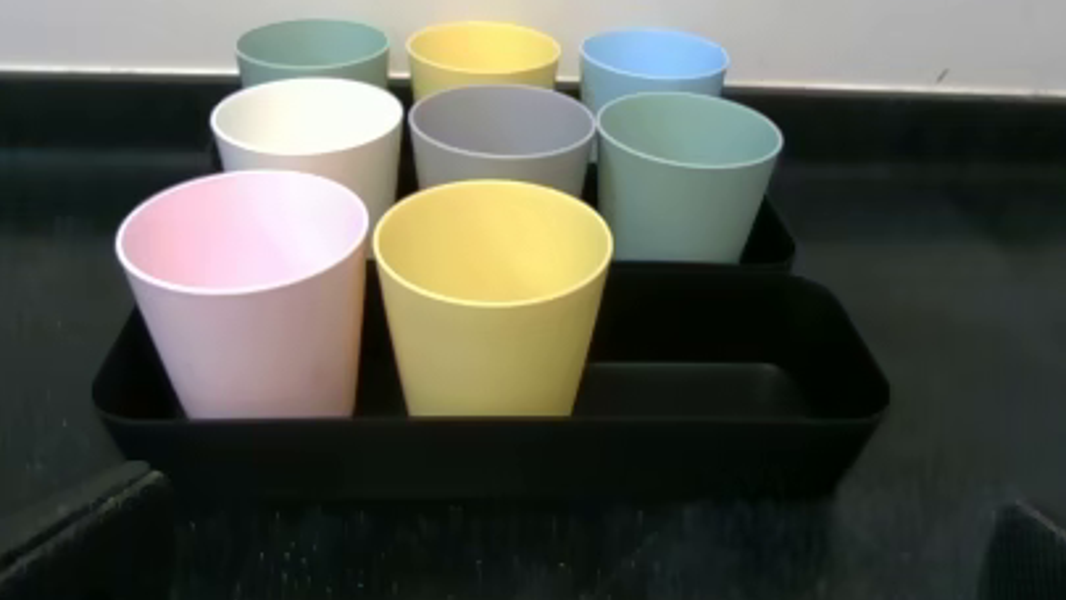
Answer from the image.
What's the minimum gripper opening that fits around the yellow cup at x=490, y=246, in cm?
Approximately 6.4 centimetres
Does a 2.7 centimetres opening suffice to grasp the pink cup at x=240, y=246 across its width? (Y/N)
N
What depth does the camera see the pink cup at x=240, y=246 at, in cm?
Approximately 29.8 centimetres
